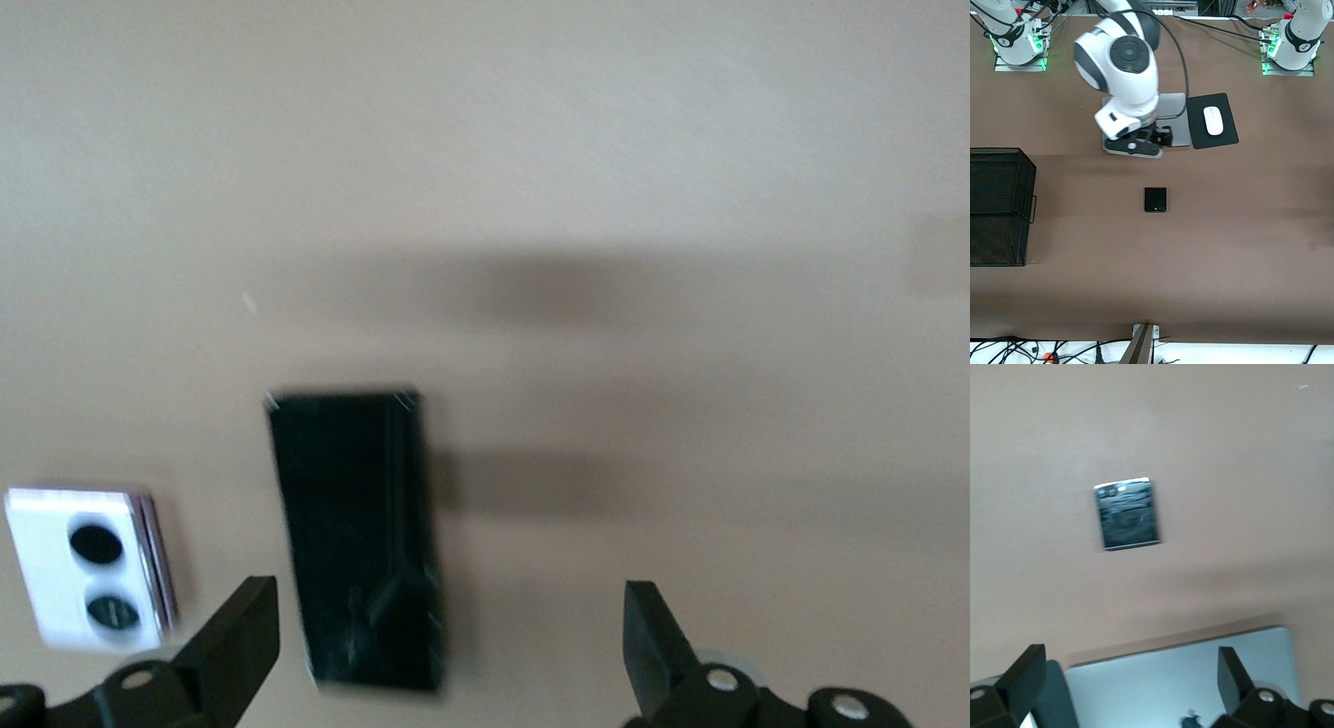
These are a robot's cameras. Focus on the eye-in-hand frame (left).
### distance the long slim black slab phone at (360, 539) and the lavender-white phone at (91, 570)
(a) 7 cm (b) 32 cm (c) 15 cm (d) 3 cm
(c) 15 cm

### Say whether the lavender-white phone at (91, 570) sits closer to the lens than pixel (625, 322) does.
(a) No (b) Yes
(a) No

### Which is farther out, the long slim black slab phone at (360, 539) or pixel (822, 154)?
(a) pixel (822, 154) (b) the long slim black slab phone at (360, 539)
(b) the long slim black slab phone at (360, 539)

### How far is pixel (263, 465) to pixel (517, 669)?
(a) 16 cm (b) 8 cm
(a) 16 cm

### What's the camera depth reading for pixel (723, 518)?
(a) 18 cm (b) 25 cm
(b) 25 cm

